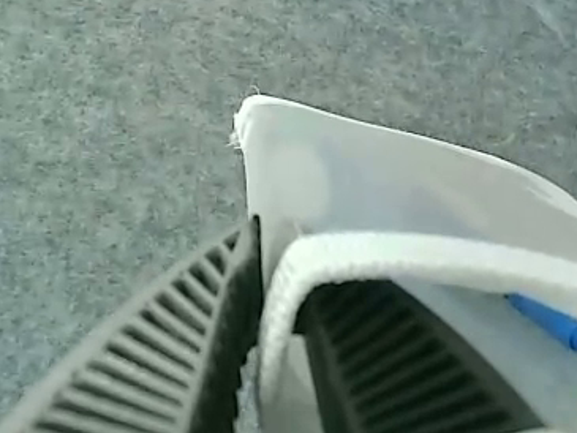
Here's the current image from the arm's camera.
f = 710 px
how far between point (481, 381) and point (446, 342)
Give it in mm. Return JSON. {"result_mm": 9}
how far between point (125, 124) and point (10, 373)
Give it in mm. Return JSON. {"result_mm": 114}
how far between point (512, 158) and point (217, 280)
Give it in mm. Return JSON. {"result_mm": 260}
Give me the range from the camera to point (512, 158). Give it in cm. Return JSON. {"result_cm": 34.5}
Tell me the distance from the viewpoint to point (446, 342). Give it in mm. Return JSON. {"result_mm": 100}
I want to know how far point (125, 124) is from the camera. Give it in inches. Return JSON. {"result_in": 12.9}
